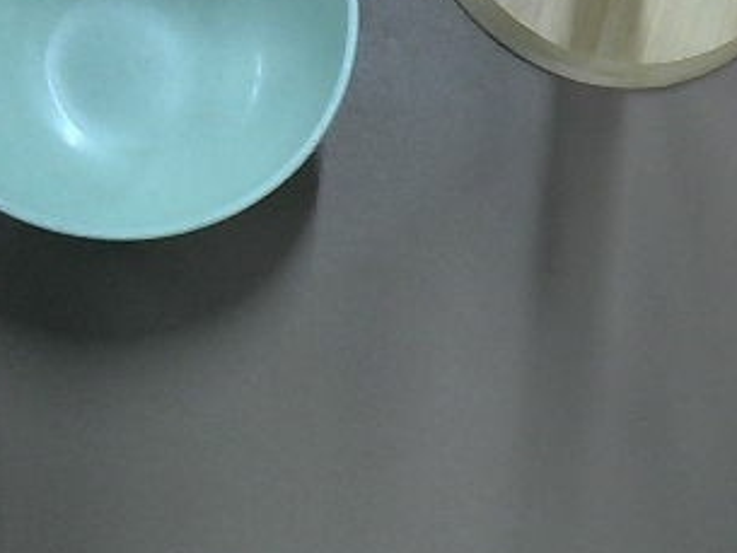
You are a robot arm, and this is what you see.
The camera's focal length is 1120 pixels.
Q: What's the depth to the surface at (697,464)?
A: About 37.8 cm
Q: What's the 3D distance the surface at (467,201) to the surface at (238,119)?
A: About 8.1 cm
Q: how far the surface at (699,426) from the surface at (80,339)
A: About 21.0 cm
